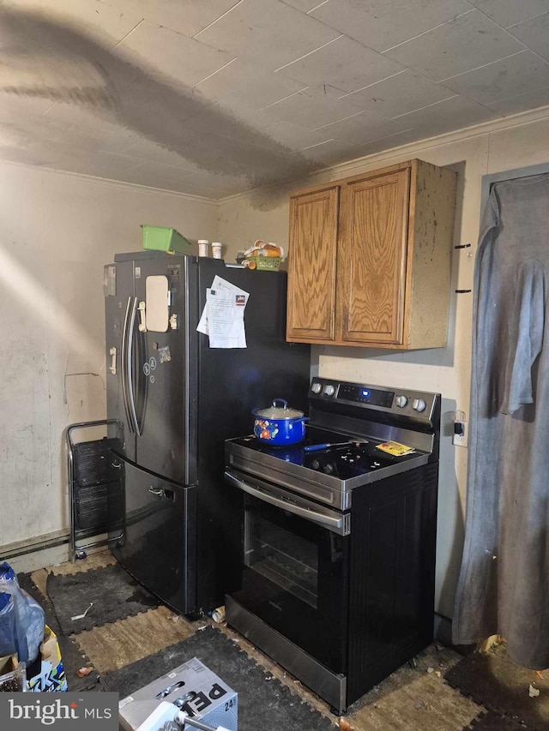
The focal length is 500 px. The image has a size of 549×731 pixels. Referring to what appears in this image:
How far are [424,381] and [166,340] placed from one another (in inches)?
50.4

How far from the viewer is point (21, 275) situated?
2.97 metres

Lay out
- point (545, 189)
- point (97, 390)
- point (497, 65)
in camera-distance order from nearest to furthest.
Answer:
point (497, 65) < point (545, 189) < point (97, 390)

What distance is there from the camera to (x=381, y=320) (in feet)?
7.32

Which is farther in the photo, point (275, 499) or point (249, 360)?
point (249, 360)

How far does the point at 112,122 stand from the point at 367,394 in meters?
1.74

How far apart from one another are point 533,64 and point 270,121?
1014mm

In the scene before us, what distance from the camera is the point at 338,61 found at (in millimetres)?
1636

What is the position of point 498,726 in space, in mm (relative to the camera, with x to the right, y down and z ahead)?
(852, 1372, 1918)

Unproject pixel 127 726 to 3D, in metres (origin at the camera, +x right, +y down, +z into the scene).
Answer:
(-0.36, 0.89, 1.25)

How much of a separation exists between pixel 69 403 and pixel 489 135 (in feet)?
8.95

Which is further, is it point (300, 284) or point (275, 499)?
point (300, 284)

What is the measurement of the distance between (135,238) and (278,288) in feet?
4.01

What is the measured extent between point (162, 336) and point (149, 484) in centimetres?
80

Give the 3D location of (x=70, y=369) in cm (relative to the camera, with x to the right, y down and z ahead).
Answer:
(-128, 3, 317)

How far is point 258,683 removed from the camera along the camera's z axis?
2.14m

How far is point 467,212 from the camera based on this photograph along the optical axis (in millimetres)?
2256

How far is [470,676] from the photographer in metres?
2.19

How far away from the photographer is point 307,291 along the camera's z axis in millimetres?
2586

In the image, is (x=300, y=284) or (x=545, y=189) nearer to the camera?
(x=545, y=189)

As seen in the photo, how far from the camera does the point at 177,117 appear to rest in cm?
213

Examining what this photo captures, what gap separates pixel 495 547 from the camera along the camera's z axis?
226 centimetres

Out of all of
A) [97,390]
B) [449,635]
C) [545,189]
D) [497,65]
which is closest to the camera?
[497,65]
